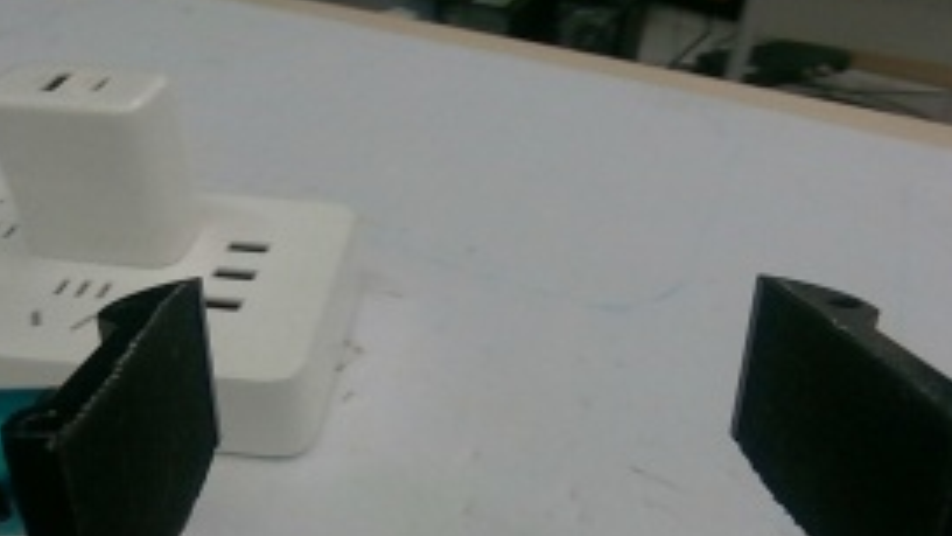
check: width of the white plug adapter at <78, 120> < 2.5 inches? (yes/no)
Yes
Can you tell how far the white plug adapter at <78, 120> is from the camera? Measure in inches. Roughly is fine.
8
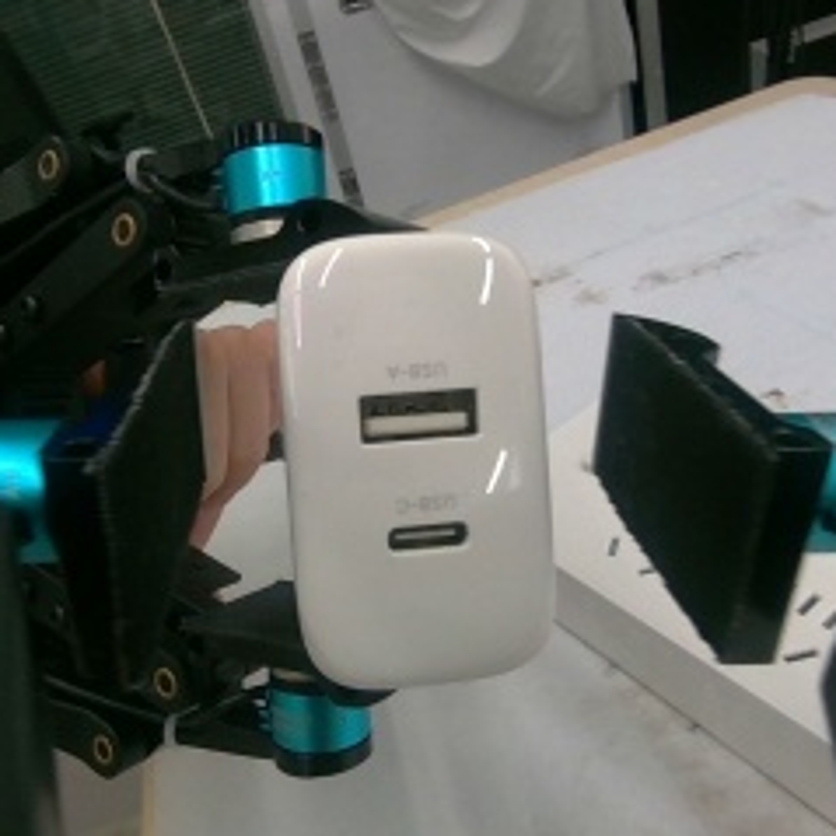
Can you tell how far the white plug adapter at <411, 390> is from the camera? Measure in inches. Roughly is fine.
3
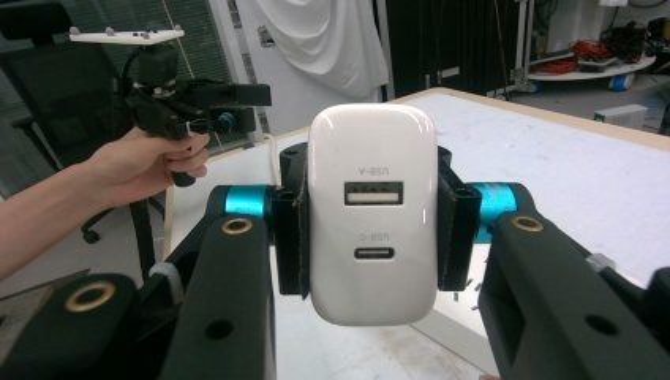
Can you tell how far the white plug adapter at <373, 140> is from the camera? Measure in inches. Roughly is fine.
3
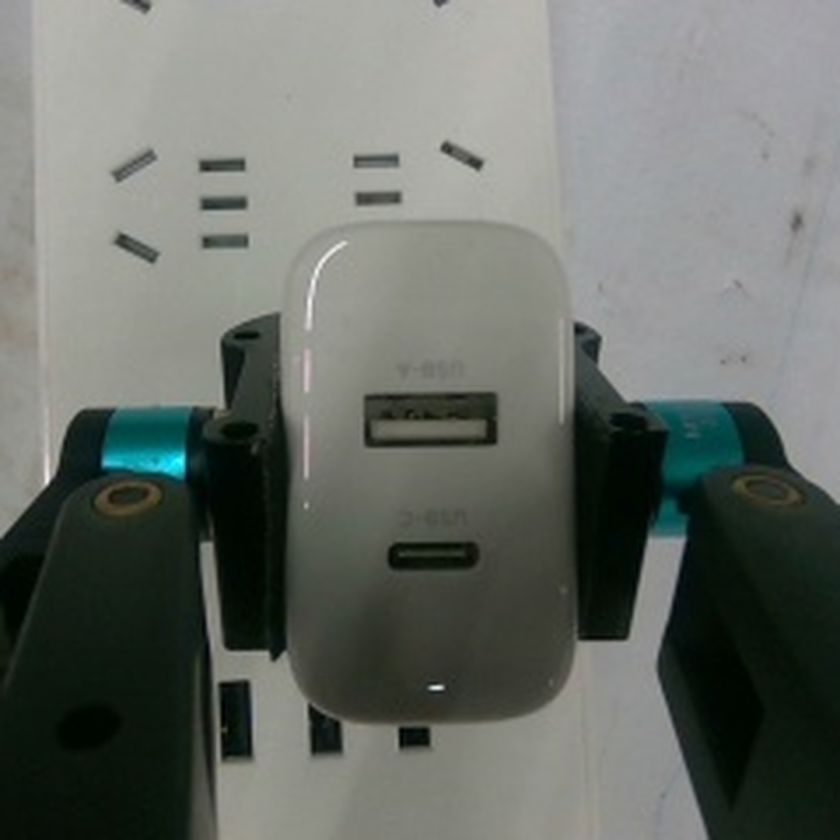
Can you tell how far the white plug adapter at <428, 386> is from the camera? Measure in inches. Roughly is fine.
3
